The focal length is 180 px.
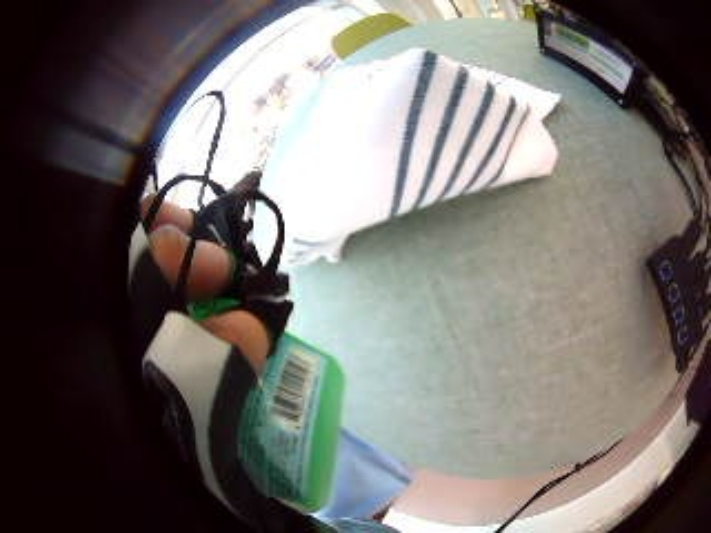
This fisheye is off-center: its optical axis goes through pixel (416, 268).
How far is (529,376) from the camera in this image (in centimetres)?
10.4

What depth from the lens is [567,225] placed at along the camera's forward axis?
0.092m

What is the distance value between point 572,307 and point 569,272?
0.081 feet

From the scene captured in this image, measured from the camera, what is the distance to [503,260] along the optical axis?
114mm

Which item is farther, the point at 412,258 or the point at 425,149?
the point at 412,258

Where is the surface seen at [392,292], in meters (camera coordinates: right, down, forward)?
(-0.021, 0.020, 0.153)

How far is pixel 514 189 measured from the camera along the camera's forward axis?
10.8cm

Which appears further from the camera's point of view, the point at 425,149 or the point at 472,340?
the point at 472,340

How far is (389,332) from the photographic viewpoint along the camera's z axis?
0.505ft

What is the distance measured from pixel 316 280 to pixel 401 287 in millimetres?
119

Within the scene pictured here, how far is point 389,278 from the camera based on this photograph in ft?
0.503

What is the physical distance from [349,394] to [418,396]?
0.100 metres

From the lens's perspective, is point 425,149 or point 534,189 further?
point 534,189

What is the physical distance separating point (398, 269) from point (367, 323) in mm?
62

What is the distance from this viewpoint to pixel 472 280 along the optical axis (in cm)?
12.4

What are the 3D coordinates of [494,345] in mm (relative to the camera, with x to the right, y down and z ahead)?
(56, 55, 117)

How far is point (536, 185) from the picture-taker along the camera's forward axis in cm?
10.0

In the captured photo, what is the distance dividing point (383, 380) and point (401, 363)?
3.5 centimetres

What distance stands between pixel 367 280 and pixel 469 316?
95 millimetres

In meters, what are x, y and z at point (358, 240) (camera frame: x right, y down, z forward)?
(-0.056, -0.027, 0.169)

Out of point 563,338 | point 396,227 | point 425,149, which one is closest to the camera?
point 425,149

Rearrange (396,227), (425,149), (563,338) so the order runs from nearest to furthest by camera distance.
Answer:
(425,149) → (563,338) → (396,227)

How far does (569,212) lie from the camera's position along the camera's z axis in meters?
0.091
